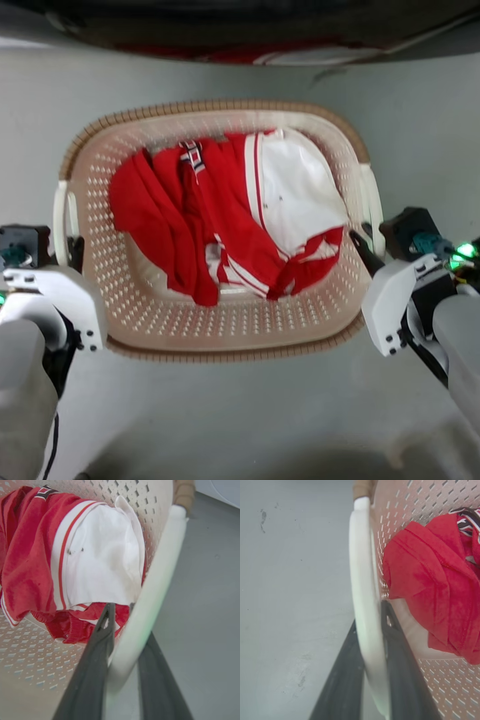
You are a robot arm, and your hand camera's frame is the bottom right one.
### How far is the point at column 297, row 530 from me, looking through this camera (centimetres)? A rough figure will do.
28 cm

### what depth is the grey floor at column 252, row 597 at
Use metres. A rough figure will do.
0.29 m

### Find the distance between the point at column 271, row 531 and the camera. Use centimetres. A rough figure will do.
29 cm

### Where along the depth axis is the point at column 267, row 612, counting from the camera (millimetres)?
286 mm

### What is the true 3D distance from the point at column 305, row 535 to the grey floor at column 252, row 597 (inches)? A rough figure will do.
5 in

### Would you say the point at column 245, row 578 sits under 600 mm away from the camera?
yep

